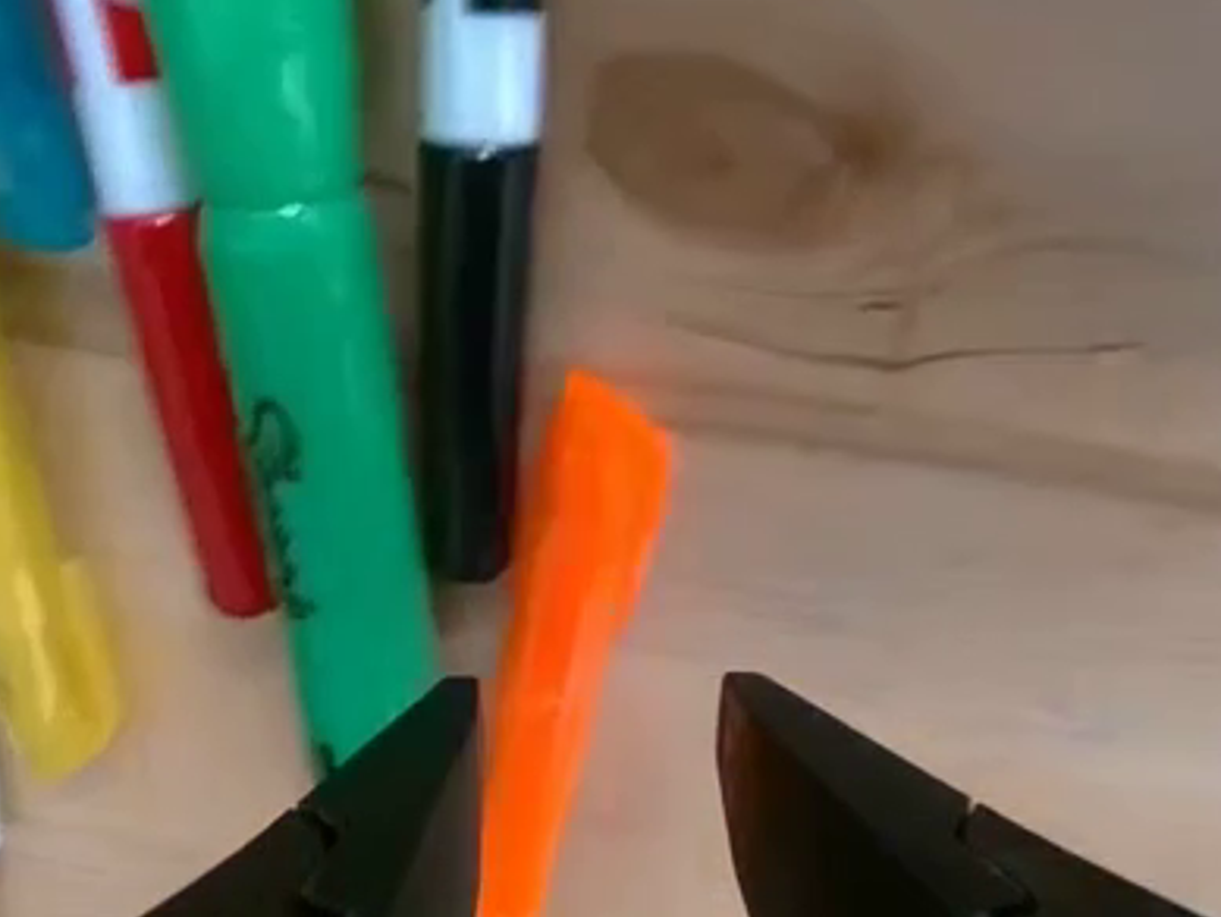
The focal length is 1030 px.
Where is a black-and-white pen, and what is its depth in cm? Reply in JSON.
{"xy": [478, 168], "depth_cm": 9.4}
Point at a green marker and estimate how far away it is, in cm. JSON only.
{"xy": [255, 32], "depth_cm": 8.7}
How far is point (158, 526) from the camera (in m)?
0.127
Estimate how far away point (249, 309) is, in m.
0.098
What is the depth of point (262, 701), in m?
0.139
